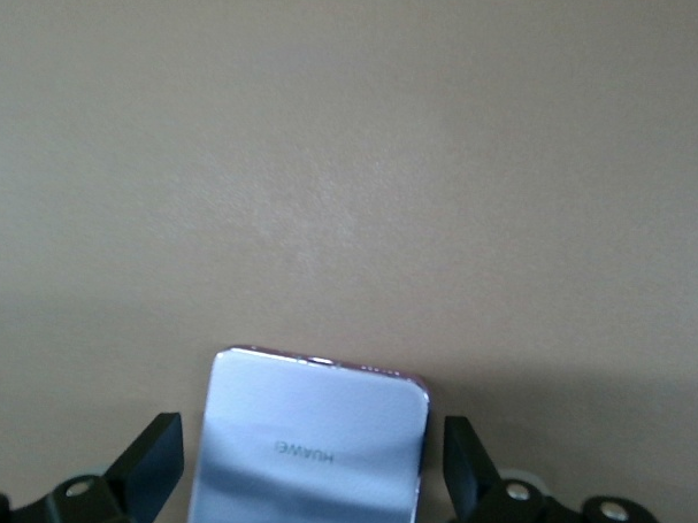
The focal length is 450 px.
Question: Determine whether the spot at [244, 40] is positioned at a distance of less than 30 cm from the camera.
Answer: yes

Question: Tell me the distance between the camera and the small squarish pale lilac-white phone at [309, 459]. Use a full sentence.
Answer: Along the camera's viewing axis, the small squarish pale lilac-white phone at [309, 459] is 15.3 cm out.

Question: i need the depth for the spot at [276, 207]
Use a full sentence.
Answer: The spot at [276, 207] appears at a camera distance of 17.2 cm.

Question: What's the range from the camera to the spot at [28, 399]? Use a full sentence.
Answer: The spot at [28, 399] has a depth from the camera of 17.6 cm.

